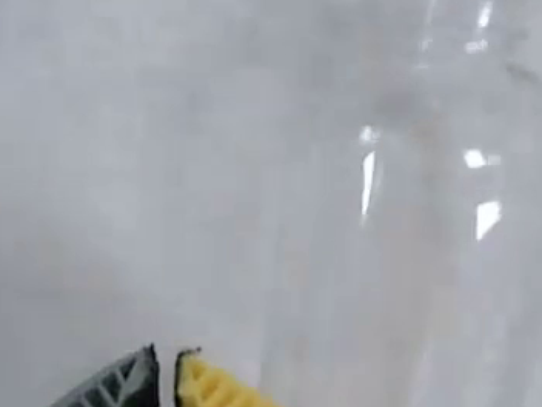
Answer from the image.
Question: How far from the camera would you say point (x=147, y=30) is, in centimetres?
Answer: 12.5 cm

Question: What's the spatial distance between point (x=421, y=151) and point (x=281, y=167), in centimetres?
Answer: 2.5 cm

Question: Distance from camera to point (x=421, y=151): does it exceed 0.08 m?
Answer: Yes

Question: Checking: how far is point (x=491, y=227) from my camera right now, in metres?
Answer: 0.134 m

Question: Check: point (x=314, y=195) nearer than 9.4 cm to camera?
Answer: No

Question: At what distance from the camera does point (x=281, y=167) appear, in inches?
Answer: 5.1 in

